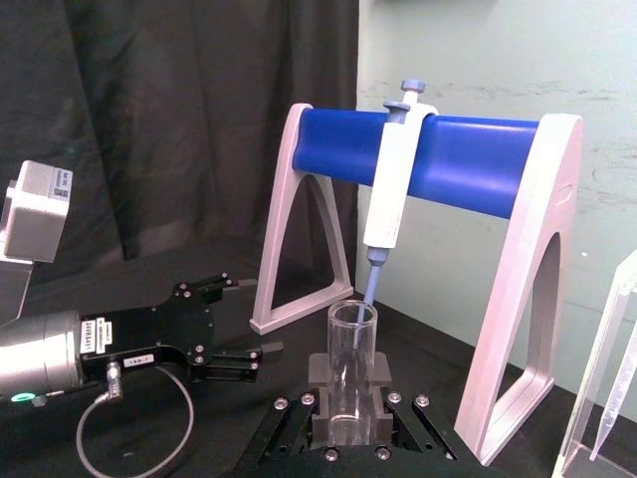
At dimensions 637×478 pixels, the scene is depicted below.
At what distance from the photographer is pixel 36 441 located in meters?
0.352

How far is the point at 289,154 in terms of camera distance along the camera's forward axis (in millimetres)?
455

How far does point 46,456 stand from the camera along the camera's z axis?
0.338 m

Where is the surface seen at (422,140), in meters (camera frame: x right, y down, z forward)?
(0.088, -0.083, 0.329)

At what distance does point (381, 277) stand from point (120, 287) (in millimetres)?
599

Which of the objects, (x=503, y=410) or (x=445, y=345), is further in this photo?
(x=445, y=345)

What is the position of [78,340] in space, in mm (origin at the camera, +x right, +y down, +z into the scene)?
(-175, 73, 284)

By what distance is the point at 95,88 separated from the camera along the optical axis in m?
0.589

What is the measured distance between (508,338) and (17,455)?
419 millimetres

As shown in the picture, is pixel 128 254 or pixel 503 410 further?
pixel 128 254

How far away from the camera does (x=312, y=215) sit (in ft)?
2.968

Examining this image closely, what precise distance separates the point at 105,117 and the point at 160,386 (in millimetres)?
435

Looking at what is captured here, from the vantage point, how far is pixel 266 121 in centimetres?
77.1

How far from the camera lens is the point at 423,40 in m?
0.718

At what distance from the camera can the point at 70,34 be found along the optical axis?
0.545 meters

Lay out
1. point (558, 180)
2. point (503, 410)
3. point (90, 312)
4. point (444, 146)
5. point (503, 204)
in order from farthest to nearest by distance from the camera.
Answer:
point (90, 312), point (503, 410), point (444, 146), point (503, 204), point (558, 180)

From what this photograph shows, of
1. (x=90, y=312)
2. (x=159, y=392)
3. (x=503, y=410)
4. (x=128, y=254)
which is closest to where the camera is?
(x=503, y=410)

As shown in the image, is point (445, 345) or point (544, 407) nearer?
point (544, 407)

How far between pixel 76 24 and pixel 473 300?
83.1 cm

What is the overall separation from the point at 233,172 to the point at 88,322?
518 mm

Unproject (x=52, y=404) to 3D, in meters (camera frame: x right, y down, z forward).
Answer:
(-0.268, 0.167, 0.391)

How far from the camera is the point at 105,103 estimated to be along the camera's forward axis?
1.983ft

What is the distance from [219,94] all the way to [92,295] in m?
0.405
